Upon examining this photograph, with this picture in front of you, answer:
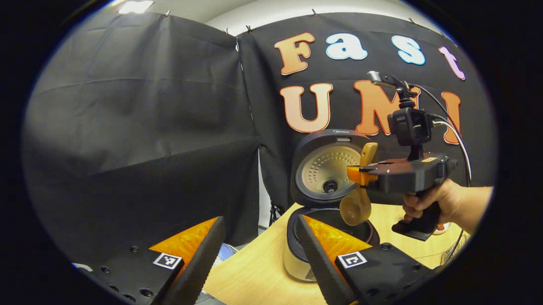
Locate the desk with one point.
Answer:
(255, 279)

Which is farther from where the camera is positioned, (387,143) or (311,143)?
(387,143)

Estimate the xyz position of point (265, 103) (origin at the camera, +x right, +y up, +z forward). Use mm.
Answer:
(-36, 389, 1071)

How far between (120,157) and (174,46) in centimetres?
69.5

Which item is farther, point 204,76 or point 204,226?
point 204,76

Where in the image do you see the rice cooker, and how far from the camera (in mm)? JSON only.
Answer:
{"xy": [329, 170], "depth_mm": 420}

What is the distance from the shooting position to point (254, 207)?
1.187 m

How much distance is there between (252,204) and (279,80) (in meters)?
1.040

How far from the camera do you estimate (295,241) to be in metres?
0.329

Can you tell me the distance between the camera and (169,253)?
67mm

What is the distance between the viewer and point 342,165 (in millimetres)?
401

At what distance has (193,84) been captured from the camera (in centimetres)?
68.0

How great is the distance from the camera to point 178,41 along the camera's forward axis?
0.559m

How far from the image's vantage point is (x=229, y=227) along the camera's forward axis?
0.971m

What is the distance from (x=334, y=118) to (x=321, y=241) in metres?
0.817

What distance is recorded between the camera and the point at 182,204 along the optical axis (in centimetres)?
61.6

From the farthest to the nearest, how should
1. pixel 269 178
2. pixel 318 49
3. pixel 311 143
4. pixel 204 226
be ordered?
pixel 269 178 > pixel 318 49 > pixel 311 143 > pixel 204 226

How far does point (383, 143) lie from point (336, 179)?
46.9 cm

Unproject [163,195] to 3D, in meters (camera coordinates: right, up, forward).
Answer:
(-0.444, -0.207, 0.531)

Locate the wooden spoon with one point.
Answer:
(356, 204)
